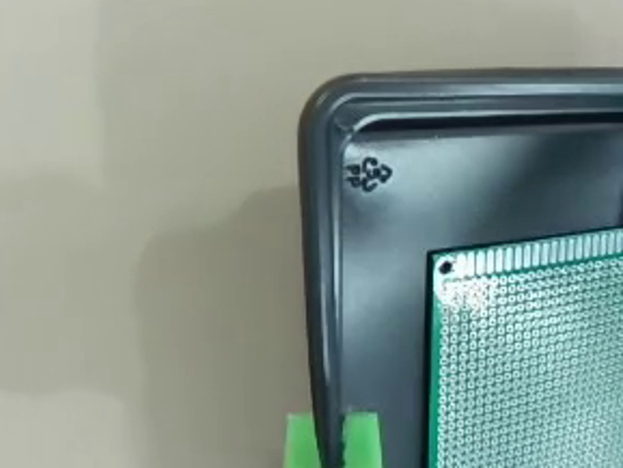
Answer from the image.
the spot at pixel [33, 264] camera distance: 0.165m
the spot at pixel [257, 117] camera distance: 0.169m
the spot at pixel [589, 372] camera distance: 0.178m
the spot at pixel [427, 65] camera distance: 0.175m
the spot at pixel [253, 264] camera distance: 0.177m
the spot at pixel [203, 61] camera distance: 0.163m
